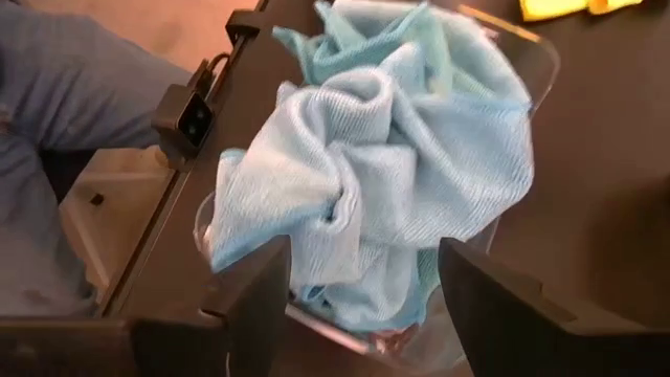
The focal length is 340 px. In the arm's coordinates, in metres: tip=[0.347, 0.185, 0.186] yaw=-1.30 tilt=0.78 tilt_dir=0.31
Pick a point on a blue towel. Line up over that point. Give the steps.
Blue towel: pixel (384, 165)
Where the gripper would land: (362, 289)
Gap right in the image ≈ 0.011 m
Gap up in the image ≈ 0.054 m
Image right, in the arm's axes = (cos(yaw), sin(yaw)) = (cos(-1.30), sin(-1.30)) = (0.267, -0.964)
Image up, in the arm's axes = (-sin(yaw), cos(yaw)) = (0.964, 0.267)
Move = gap right * image right + gap up * image up = 0.011 * (0.267, -0.964) + 0.054 * (0.964, 0.267) = (0.055, 0.004) m
Goal = tip + move = (0.347, 0.185) + (0.055, 0.004) = (0.402, 0.189) m
Length of the move = sqrt(0.055^2 + 0.004^2) = 0.055 m
Lined up before moving (within 0.02 m)? 0.055 >= 0.02, so no
